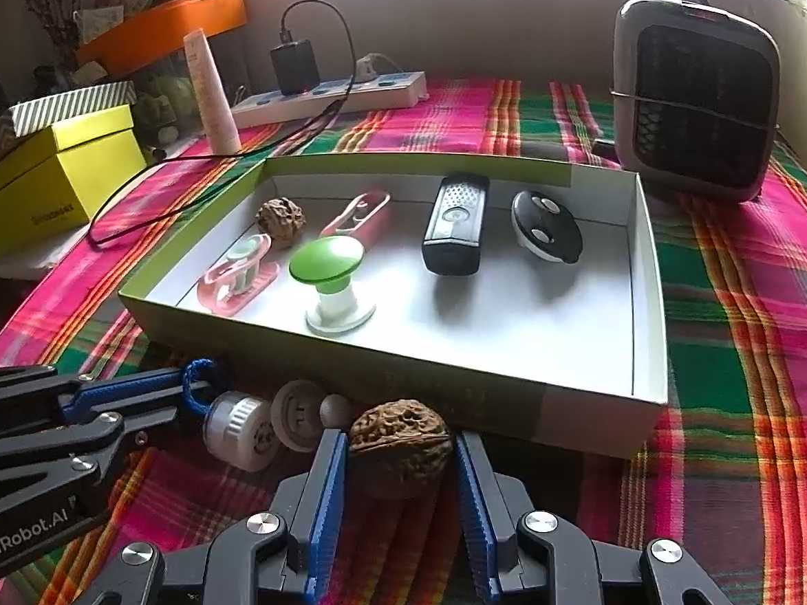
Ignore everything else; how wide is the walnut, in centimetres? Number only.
2.8
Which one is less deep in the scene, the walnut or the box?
walnut
